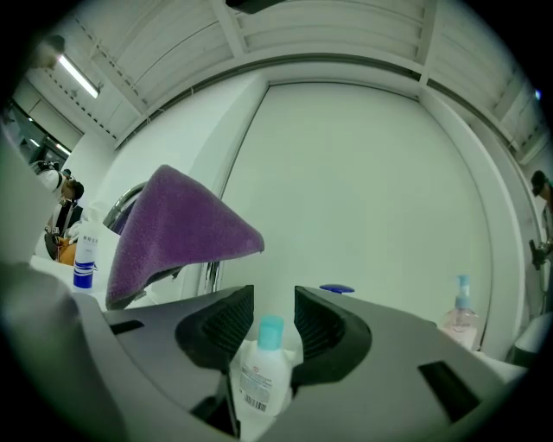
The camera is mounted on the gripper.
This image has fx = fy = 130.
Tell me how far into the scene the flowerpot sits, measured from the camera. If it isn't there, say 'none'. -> none
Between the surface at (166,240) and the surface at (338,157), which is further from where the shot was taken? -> The surface at (338,157)
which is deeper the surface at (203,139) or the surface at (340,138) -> The surface at (340,138)
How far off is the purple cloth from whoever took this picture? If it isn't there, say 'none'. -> 0.105 m
